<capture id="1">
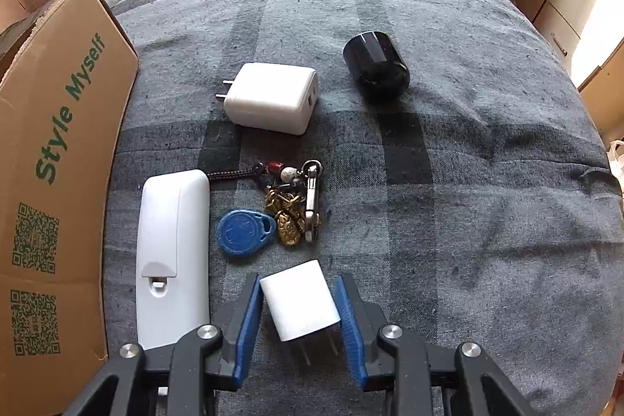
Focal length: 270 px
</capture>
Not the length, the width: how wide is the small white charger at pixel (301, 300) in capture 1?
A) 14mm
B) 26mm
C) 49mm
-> B
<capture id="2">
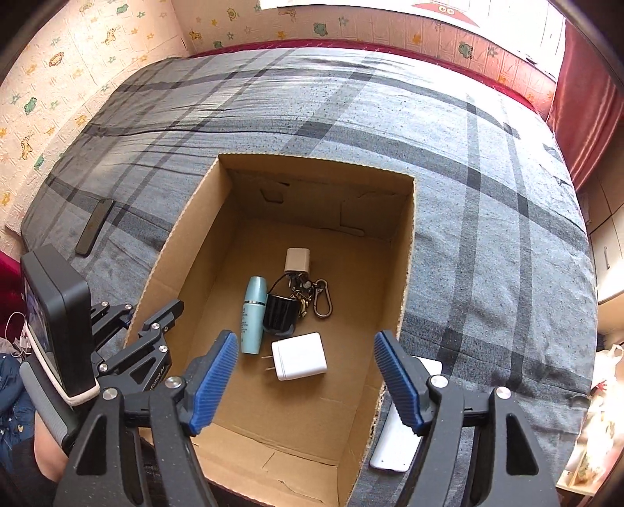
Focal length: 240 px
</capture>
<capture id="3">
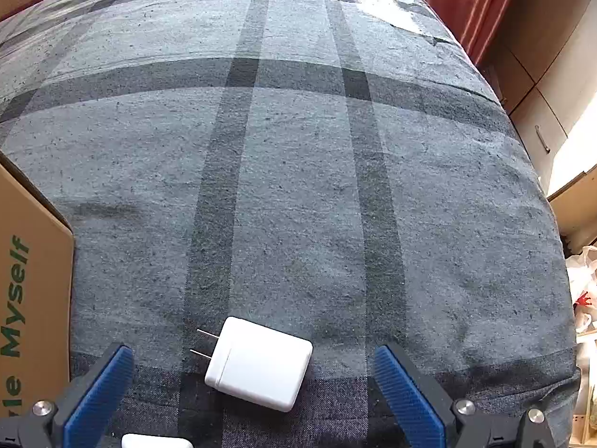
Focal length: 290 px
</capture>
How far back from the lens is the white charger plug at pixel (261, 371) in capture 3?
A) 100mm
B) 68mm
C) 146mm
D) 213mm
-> C
